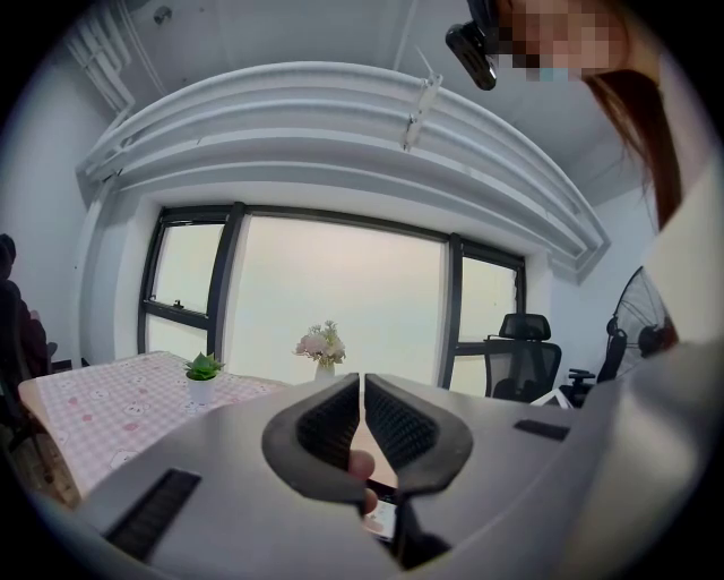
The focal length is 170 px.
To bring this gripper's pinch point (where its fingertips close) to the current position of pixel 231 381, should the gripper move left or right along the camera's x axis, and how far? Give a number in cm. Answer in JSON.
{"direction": "left", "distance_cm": 58.7}

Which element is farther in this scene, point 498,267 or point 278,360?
point 498,267

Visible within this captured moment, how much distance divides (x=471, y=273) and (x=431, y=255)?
0.38 metres

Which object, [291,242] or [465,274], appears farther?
[465,274]

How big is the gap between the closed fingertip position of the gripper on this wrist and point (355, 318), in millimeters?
1055

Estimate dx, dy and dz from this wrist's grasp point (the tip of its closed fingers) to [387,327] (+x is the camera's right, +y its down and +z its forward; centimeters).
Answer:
(17.3, 22.0, 106.4)

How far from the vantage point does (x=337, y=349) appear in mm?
552

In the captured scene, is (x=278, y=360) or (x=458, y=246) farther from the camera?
(x=458, y=246)

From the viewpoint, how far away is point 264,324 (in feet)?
3.54

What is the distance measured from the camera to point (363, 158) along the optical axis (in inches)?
34.96

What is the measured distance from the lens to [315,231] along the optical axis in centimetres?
117.0

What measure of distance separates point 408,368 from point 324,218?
1253mm

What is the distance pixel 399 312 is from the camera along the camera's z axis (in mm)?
1194

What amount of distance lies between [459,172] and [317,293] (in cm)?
123.0

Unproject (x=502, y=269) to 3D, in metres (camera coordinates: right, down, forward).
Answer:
(1.322, -0.188, 1.331)

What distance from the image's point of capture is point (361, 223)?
1.18 metres

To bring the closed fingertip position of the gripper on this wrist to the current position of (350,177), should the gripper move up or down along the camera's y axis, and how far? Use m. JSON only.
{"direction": "up", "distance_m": 0.705}

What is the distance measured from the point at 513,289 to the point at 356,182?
167.6cm

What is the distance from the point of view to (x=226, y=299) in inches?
40.90

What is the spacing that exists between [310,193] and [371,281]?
69.9cm

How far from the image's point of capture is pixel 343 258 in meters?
1.18

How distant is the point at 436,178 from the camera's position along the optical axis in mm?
956

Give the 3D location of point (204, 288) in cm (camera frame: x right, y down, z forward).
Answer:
(-119.4, -0.6, 102.6)

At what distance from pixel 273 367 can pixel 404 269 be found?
3.860ft

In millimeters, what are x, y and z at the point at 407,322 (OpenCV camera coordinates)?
(332, 240, 1195)
